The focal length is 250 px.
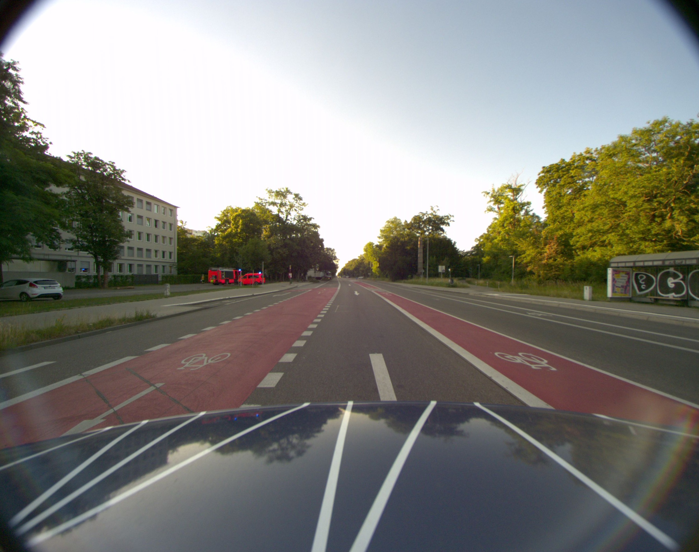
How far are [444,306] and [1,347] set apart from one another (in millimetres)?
15320

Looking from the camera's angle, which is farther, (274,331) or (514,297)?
(514,297)

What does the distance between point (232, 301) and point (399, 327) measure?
1339 centimetres

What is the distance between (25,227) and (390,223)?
7164 centimetres

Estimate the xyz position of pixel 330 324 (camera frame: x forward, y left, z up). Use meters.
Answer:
(8.51, 0.70, -1.59)

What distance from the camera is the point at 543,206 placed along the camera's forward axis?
4067 centimetres

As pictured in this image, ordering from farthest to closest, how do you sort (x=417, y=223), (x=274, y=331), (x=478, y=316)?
(x=417, y=223) → (x=478, y=316) → (x=274, y=331)

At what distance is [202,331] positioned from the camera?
7853 millimetres

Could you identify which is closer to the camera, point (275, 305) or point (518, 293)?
point (275, 305)

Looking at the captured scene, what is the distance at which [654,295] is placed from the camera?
14497 millimetres

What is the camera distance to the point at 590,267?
25.0 meters

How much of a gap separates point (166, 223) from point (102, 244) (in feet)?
87.3

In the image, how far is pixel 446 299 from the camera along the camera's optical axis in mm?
18188

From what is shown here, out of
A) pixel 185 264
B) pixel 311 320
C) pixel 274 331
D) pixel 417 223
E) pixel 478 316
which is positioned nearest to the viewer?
pixel 274 331

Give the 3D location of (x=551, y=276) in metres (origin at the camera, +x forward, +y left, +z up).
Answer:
(29.26, -23.86, 0.20)

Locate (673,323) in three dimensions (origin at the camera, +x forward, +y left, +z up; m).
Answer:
(8.94, -11.75, -1.64)

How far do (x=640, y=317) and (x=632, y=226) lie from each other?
2032 cm

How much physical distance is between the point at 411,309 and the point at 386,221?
68.8 m

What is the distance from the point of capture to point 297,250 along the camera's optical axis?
53588 mm

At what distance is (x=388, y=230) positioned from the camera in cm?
7511

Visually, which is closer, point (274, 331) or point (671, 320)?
point (274, 331)

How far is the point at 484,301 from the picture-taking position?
1718 centimetres

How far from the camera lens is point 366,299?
17.2 metres
